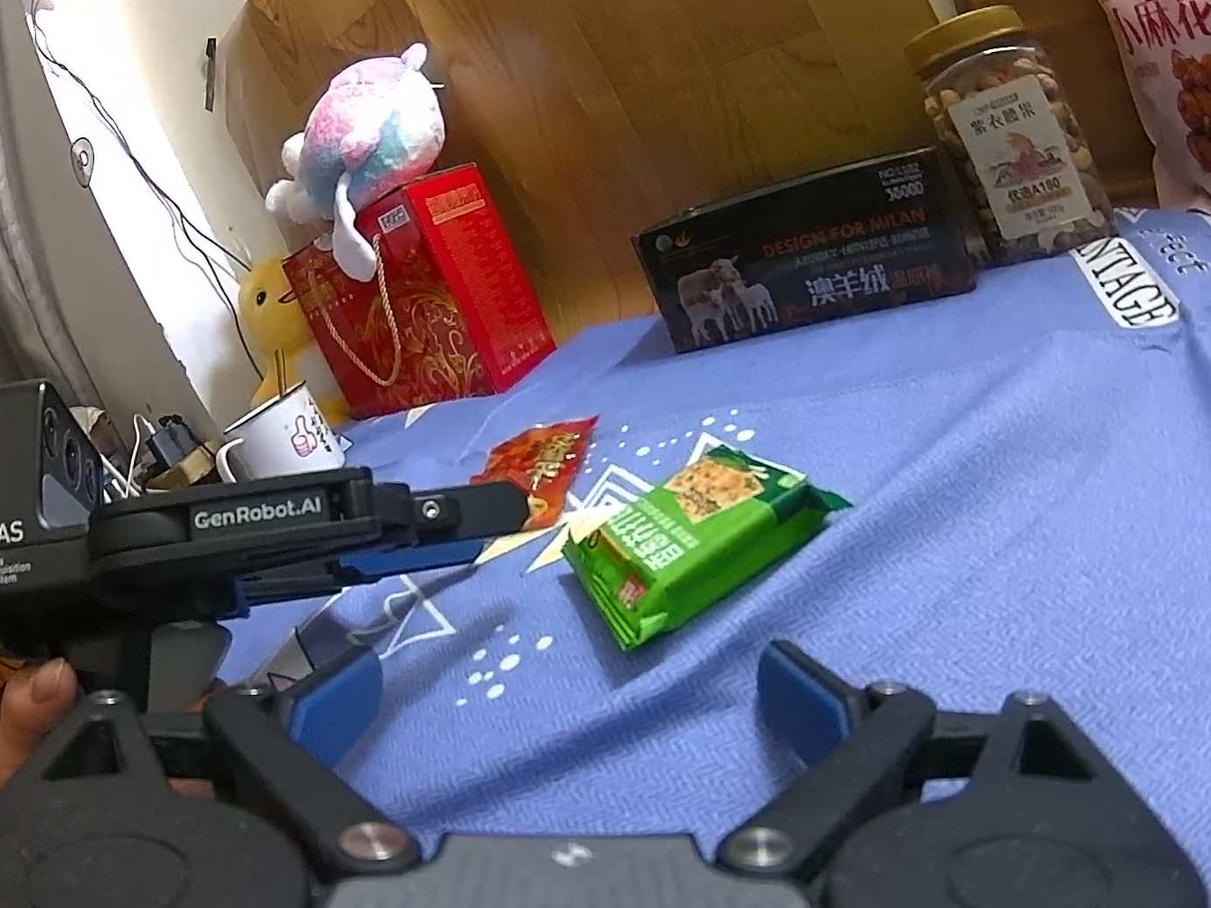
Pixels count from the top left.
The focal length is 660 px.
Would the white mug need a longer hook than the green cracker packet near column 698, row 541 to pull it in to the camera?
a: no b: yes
b

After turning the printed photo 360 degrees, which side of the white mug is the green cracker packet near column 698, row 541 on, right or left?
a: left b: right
b

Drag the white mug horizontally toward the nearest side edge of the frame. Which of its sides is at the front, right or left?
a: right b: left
b

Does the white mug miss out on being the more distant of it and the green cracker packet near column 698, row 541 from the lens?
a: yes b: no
b

